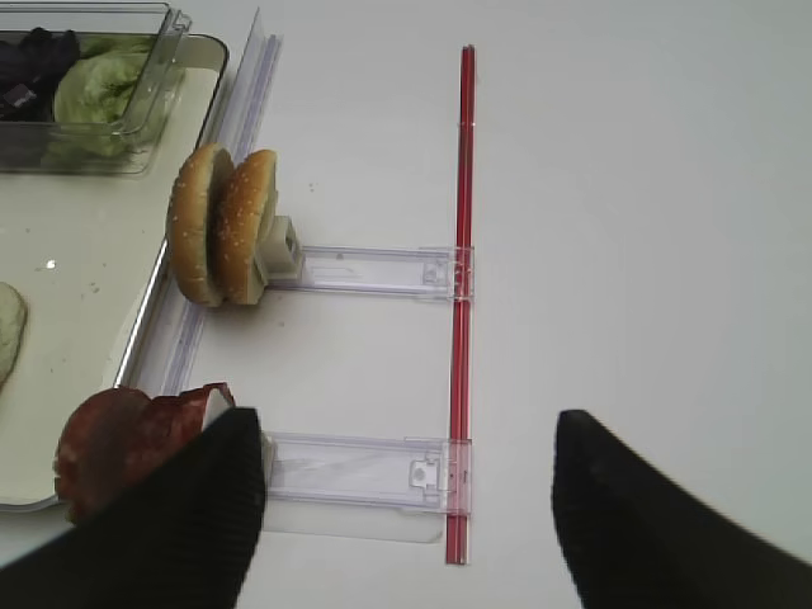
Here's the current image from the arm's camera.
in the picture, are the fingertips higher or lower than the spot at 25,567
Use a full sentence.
The fingertips are higher in the picture.
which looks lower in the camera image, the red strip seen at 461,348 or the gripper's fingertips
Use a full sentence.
The gripper's fingertips are lower in the camera image.
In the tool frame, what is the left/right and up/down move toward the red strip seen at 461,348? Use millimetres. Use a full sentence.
The in-plane displacement from the gripper axis to the red strip seen at 461,348 amounts to 32 millimetres right and 96 millimetres down.
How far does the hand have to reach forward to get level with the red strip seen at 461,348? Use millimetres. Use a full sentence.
Only counting the approach direction, the red strip seen at 461,348 is forward of the fingertip plane by 230 millimetres.
